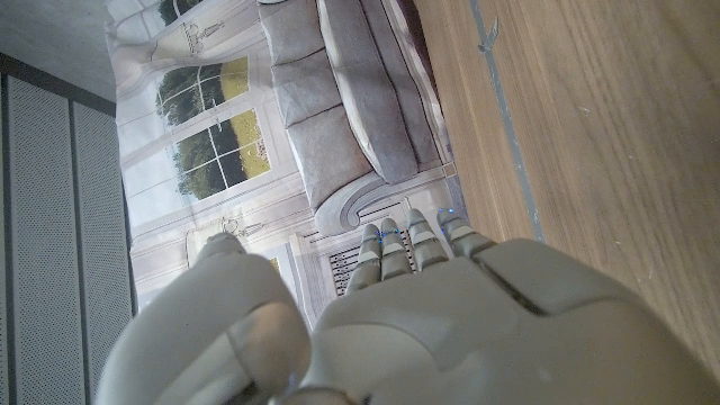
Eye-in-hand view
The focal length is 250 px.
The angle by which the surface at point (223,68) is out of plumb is 13 deg.
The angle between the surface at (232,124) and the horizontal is 88 deg.
